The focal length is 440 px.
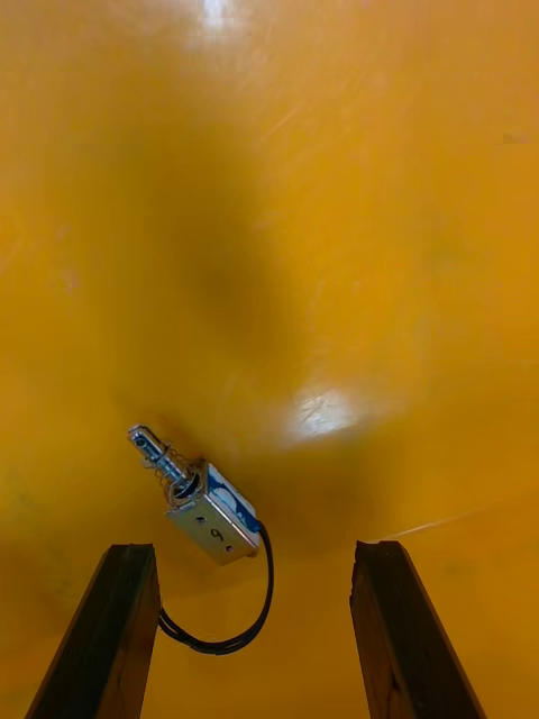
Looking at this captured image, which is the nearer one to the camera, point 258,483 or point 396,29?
point 396,29

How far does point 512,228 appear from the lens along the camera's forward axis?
110 mm

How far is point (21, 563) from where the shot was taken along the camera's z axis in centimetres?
14.4

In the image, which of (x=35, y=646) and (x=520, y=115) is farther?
(x=35, y=646)

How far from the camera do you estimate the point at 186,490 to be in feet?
0.39

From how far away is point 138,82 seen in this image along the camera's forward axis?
3.36 inches

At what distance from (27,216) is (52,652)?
161 mm

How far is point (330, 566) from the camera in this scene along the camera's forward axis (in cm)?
16.0

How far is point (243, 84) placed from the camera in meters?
0.09

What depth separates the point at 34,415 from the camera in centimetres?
11.8

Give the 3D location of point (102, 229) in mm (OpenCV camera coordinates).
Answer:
(-35, -26, 98)

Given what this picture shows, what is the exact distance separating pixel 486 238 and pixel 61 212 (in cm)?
10.1

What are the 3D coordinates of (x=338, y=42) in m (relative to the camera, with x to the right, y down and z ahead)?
(0.016, -0.061, 0.086)

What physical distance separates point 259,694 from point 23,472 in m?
0.10

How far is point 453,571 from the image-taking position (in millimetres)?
148

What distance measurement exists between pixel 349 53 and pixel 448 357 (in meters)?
0.08

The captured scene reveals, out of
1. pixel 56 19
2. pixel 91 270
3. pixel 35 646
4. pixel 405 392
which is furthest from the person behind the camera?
pixel 35 646

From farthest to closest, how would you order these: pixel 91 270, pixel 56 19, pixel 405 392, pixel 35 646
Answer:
1. pixel 35 646
2. pixel 405 392
3. pixel 91 270
4. pixel 56 19

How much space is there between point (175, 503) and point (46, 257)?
7.1 cm

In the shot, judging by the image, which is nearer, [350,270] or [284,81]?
[284,81]

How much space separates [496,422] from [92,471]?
0.415ft

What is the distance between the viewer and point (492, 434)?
0.14 m

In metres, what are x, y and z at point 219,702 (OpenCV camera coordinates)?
(-0.012, 0.110, 0.135)
